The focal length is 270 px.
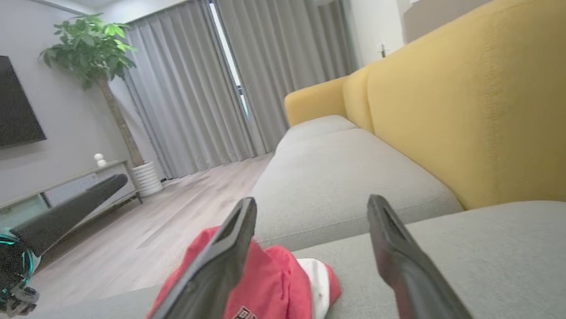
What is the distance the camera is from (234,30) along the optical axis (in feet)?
11.516

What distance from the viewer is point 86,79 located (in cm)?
309.7

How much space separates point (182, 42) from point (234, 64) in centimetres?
67.6

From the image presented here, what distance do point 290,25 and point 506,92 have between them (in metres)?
3.338

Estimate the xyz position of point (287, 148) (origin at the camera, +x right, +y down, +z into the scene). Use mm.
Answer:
(25, -53, 1439)

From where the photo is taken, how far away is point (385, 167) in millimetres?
728

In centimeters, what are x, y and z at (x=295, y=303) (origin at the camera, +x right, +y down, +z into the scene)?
(1.2, 13.4, 24.5)

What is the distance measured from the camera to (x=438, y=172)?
2.178 ft

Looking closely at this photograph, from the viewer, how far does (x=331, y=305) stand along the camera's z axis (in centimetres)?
27.7

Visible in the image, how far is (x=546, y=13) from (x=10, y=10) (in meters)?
3.721

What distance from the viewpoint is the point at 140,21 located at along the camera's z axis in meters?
3.609

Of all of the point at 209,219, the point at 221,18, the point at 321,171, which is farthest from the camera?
the point at 221,18

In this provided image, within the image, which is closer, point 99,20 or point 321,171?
point 321,171

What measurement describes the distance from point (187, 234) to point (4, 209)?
3.806 ft

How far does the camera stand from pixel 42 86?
2.667 m

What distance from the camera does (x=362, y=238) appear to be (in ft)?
1.359

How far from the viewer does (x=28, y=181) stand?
2.292 m

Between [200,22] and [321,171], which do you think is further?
[200,22]

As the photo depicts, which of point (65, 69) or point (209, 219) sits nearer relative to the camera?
point (209, 219)

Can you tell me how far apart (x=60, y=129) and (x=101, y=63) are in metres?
0.783

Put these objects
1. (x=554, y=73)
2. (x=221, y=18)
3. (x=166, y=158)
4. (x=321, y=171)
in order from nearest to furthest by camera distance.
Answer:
1. (x=554, y=73)
2. (x=321, y=171)
3. (x=221, y=18)
4. (x=166, y=158)

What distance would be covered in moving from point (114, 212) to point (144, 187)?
377 mm

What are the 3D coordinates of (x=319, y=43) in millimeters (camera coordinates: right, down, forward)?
(443, -1393, 3415)
